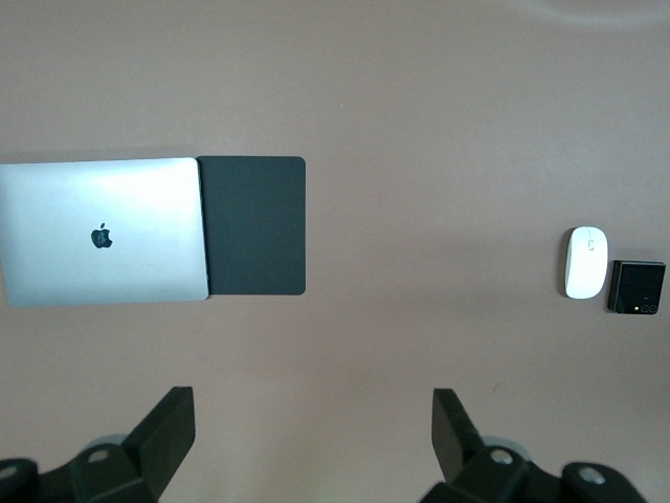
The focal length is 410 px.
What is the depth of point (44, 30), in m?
0.56
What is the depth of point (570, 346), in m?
0.66
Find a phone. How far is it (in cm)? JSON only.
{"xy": [637, 287], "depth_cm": 63.3}
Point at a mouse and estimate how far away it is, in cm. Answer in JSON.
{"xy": [586, 262], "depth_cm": 61.1}
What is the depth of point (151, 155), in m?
0.59
